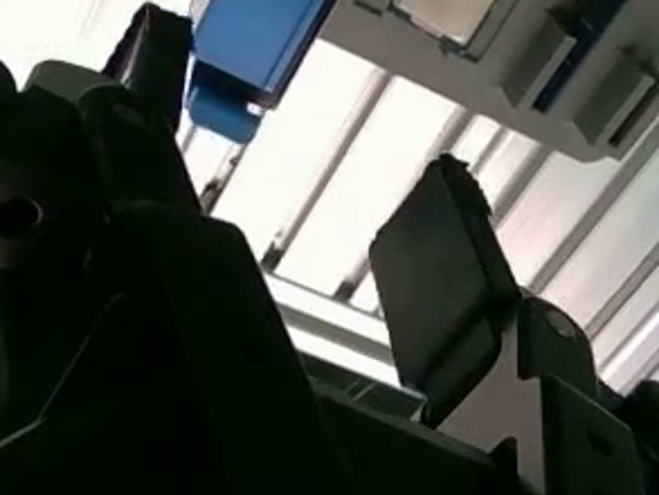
Compute the depth of the spot at (x=194, y=165) in camera coordinates.
About 39.2cm.
Give me the depth of the spot at (x=264, y=102).
About 20.3cm.
The spot at (x=489, y=19) and the spot at (x=194, y=165): distance?
About 14.0cm.
Is the spot at (x=185, y=244) nearer to the point the photo was taken from than the spot at (x=239, y=46)?
Yes.
Check: the spot at (x=237, y=66) nearer than 40cm to camera?
Yes.
Looking at this photo, what's the depth of the spot at (x=156, y=46)?
About 13.0cm.
